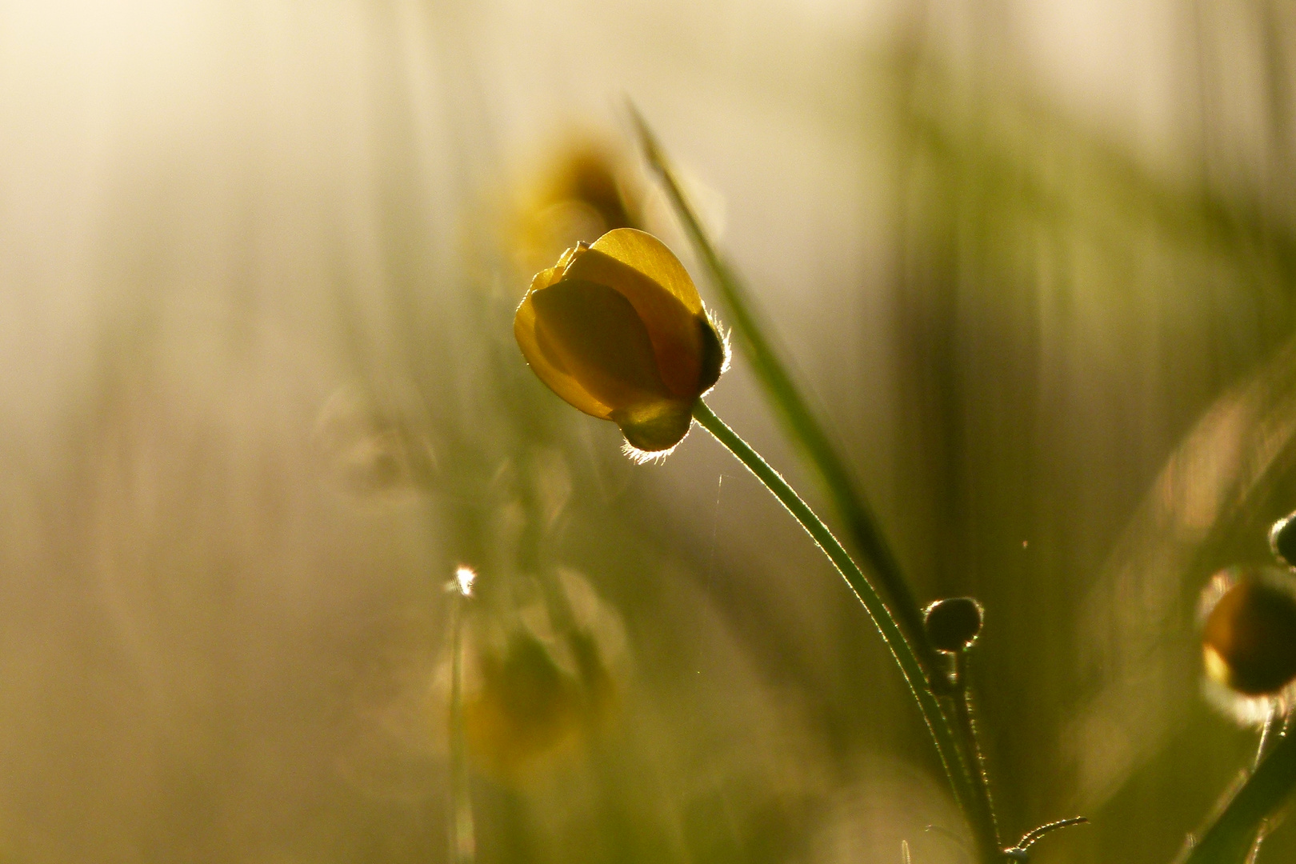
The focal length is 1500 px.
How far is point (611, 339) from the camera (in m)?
0.09
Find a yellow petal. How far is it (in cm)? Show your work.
Location: (650, 307)
Opposite edges: (600, 238), (698, 391)
Apparent size = √((698 - 600)² + (391 - 238)²) = 182 px
Actual size ≈ 1.1 cm
Distance from the camera = focal length × actual size / apparent size = 1500 × 1.1 / 182 = 9.1 cm
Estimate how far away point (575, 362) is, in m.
0.09
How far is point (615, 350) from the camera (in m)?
0.09
